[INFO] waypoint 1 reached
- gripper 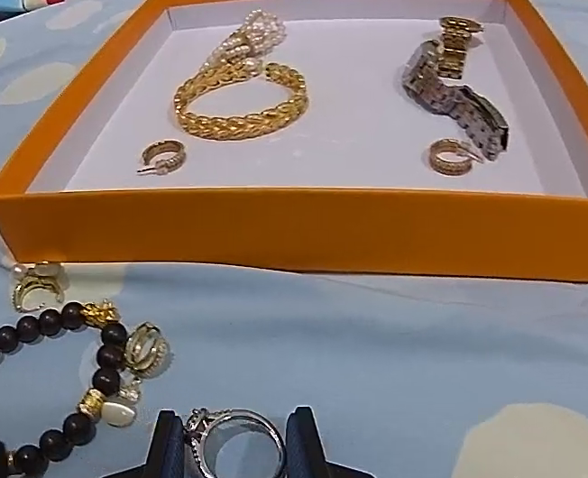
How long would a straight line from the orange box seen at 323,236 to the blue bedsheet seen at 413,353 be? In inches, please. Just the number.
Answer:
1.6
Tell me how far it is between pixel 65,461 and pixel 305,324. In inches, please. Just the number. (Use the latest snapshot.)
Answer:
3.0
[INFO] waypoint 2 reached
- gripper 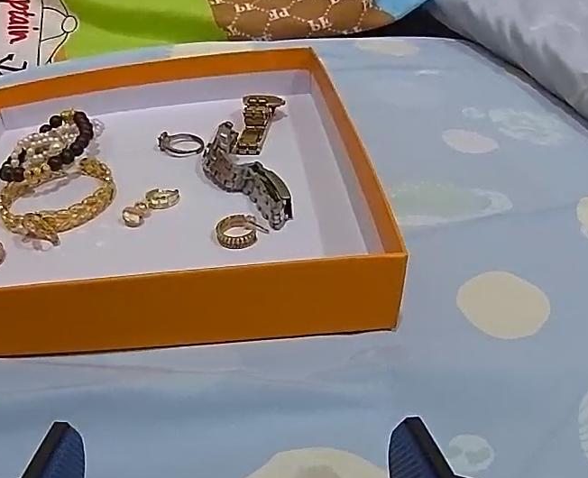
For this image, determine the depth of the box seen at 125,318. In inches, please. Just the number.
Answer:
6.7
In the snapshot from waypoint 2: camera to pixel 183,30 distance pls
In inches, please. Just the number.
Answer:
18.3
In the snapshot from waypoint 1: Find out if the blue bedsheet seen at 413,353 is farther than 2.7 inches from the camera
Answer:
Yes
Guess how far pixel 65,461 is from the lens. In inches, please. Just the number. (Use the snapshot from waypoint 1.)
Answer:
5.1
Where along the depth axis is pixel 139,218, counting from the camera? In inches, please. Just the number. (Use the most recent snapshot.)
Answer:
9.3
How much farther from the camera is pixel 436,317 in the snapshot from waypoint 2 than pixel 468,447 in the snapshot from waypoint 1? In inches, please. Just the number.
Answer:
2.6
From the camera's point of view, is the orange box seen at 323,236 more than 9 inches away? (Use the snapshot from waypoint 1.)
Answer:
No
